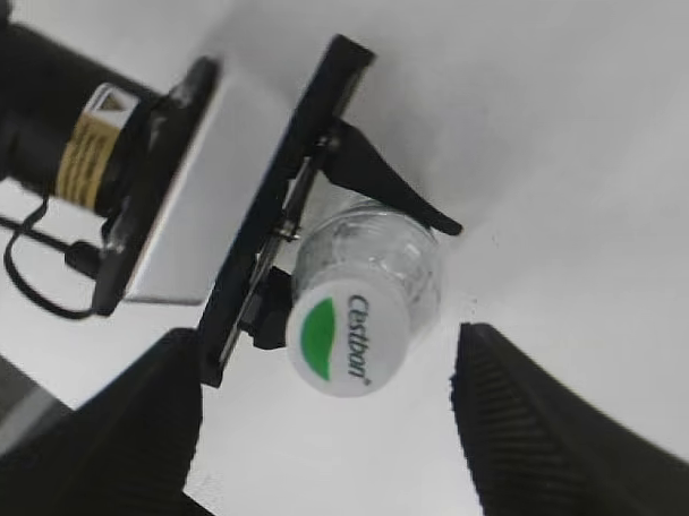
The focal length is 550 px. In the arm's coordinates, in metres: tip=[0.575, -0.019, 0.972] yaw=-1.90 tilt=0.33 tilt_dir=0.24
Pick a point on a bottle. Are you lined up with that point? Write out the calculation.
Bottle: at (389, 255)
Spot straight below the gripper: (342, 340)
Offset right in the picture ≈ 0.008 m
Offset up in the picture ≈ 0.013 m
Picture right, in the arm's axes = (cos(yaw), sin(yaw)) = (cos(-1.90), sin(-1.90)) = (-0.323, -0.946)
Picture up, in the arm's axes = (-sin(yaw), cos(yaw)) = (0.946, -0.323)
Move = offset right × picture right + offset up × picture up = 0.008 × (-0.323, -0.946) + 0.013 × (0.946, -0.323) = (0.010, -0.012) m
New position = tip + move = (0.575, -0.019) + (0.010, -0.012) = (0.585, -0.031) m
Length of the move = √(0.010² + (-0.012)²) = 0.016 m
Lined up (within 0.02 m)? 0.016 < 0.02, so yes
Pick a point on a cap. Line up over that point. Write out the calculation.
Cap: at (346, 337)
Spot straight below the gripper: (342, 340)
Offset right in the picture ≈ 0.001 m
Offset up in the picture ≈ 0.001 m
Picture right, in the arm's axes = (cos(yaw), sin(yaw)) = (cos(-1.90), sin(-1.90)) = (-0.323, -0.946)
Picture up, in the arm's axes = (-sin(yaw), cos(yaw)) = (0.946, -0.323)
Move = offset right × picture right + offset up × picture up = 0.001 × (-0.323, -0.946) + 0.001 × (0.946, -0.323) = (0.001, -0.001) m
New position = tip + move = (0.575, -0.019) + (0.001, -0.001) = (0.576, -0.020) m
Length of the move = √(0.001² + (-0.001)²) = 0.001 m
Lined up before the move (within 0.02 m)? 0.001 < 0.02, so yes
